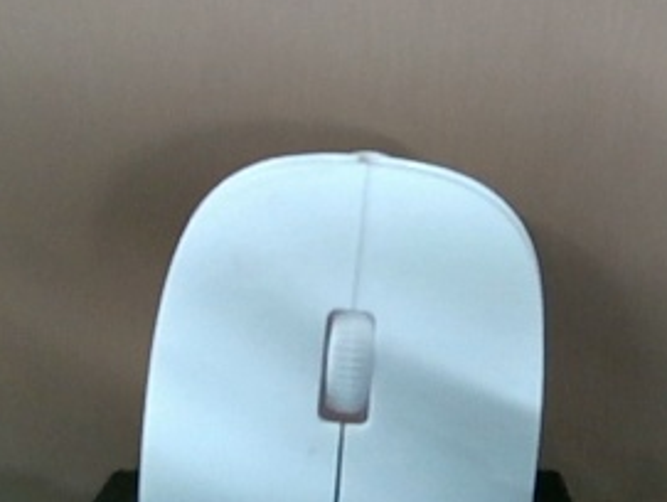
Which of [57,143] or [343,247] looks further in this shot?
[57,143]

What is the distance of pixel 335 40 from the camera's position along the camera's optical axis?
14.7 centimetres

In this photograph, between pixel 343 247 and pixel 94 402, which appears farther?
pixel 94 402

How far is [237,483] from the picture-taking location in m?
0.140

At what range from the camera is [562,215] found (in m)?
0.153

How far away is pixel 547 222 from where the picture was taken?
6.04 inches

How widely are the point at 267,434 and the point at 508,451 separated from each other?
0.034 metres

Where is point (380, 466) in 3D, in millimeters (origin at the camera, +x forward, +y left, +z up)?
(138, -7, -30)

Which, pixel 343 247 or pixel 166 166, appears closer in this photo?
pixel 343 247

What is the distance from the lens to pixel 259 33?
14.7 cm

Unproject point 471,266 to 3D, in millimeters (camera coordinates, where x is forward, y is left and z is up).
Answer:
(134, -19, -2)

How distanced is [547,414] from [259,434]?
0.053 m

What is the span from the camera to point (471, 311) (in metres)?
0.134

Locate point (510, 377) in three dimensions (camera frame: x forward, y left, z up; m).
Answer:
(0.136, -0.025, -0.018)

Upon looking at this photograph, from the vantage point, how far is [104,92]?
0.151m

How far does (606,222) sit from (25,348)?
3.88 inches

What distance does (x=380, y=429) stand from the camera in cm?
13.7

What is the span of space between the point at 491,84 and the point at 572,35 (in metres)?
0.015

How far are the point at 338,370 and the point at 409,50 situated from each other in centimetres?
5.0

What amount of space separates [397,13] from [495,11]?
0.60 inches

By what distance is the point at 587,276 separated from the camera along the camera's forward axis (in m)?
0.156
